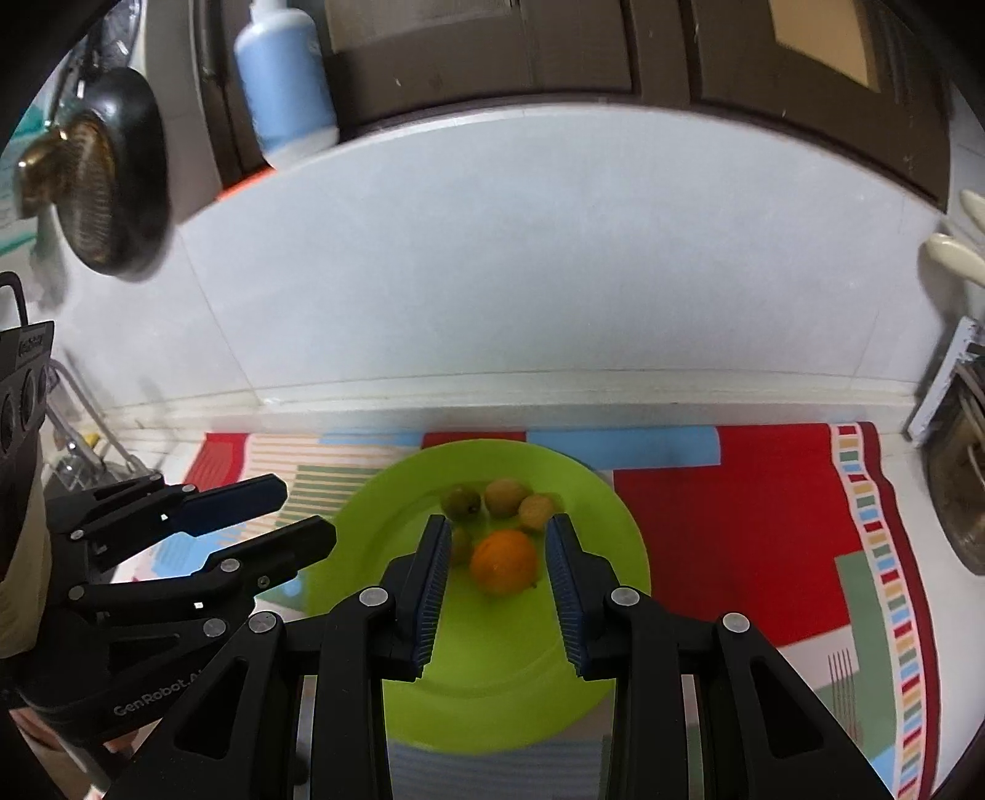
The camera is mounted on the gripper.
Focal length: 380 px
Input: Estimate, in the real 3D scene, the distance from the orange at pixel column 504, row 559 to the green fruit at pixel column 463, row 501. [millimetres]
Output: 58
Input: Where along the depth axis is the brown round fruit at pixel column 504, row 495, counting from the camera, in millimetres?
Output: 247
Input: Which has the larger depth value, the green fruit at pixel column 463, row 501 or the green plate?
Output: green fruit
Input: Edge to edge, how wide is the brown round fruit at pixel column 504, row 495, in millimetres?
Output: 25
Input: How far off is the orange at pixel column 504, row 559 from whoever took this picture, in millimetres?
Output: 202
